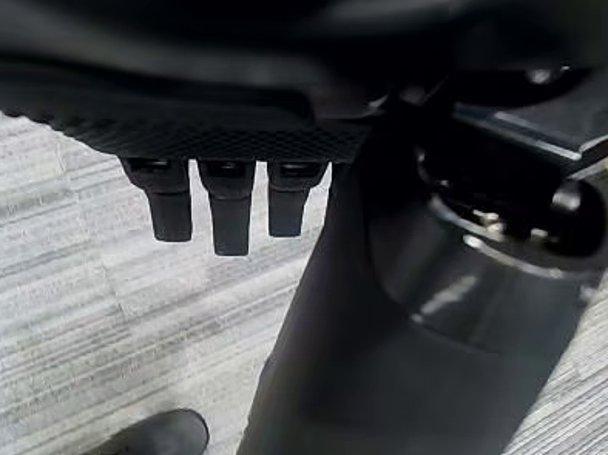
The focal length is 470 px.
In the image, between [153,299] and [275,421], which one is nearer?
[275,421]

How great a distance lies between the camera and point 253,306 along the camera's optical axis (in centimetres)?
54.9

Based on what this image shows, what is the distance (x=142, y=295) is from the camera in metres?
0.514

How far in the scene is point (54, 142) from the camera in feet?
1.725

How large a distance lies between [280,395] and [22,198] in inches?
20.88

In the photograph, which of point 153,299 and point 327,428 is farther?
point 153,299

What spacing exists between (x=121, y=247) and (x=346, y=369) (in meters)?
0.504

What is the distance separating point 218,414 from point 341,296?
0.496 m

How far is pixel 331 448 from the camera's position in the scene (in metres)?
0.068

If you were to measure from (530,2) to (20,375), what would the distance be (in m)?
0.544

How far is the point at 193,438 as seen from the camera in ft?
1.594

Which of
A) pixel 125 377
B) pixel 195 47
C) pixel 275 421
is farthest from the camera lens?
pixel 125 377

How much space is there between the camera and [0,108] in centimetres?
6.2

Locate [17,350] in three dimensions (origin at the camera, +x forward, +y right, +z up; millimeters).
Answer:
(463, -298, -128)

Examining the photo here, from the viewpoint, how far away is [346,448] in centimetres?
6.7

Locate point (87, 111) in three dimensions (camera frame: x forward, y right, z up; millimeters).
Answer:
(63, -30, 16)

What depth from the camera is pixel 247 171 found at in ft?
0.418

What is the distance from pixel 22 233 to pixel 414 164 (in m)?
0.537

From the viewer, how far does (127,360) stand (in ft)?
1.615

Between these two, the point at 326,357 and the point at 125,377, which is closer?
the point at 326,357

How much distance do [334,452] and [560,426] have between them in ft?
2.295

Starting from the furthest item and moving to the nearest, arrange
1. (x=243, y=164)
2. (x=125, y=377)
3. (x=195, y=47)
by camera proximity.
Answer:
(x=125, y=377)
(x=243, y=164)
(x=195, y=47)

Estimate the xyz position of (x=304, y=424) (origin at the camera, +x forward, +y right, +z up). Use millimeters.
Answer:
(70, 0, -30)
